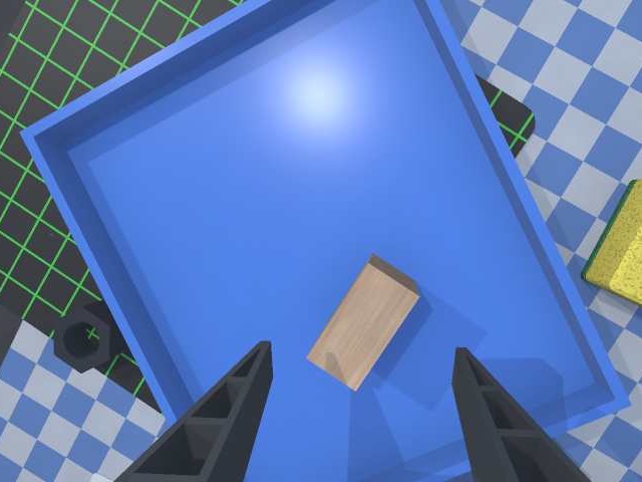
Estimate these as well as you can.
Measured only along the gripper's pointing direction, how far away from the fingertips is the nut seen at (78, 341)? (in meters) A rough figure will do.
approximately 0.10 m

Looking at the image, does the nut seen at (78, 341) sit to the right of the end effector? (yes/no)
no

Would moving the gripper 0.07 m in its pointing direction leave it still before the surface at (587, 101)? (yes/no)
yes

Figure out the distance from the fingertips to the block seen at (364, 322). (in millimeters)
approximately 63 mm

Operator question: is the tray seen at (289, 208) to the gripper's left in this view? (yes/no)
yes

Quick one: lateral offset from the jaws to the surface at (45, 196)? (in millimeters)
left 220 mm

